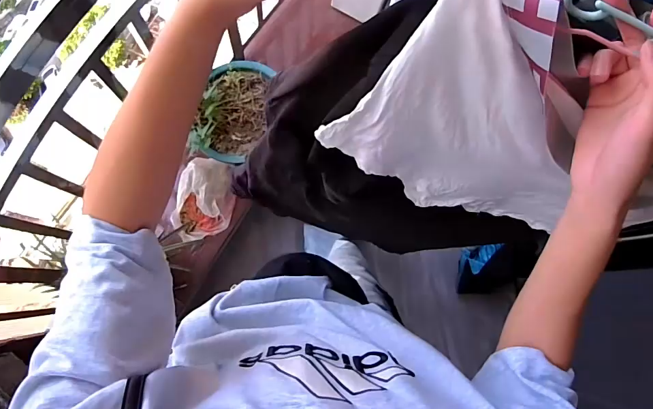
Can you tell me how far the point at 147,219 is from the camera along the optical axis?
1.148ft

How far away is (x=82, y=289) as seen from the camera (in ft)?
0.895

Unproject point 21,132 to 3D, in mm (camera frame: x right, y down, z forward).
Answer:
(-568, -116, 625)

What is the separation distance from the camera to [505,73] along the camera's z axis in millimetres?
270

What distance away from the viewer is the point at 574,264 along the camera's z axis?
0.295m

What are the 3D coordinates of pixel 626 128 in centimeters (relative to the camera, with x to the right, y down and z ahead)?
(19.5, -4.3, 21.8)

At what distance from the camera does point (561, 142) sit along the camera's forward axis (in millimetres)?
306

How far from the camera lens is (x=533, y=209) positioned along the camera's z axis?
1.544 feet

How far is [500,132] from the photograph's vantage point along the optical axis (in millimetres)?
341

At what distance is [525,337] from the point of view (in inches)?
14.56

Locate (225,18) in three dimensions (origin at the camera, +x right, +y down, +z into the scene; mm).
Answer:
(-77, -139, 289)

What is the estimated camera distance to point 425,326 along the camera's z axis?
5.119ft
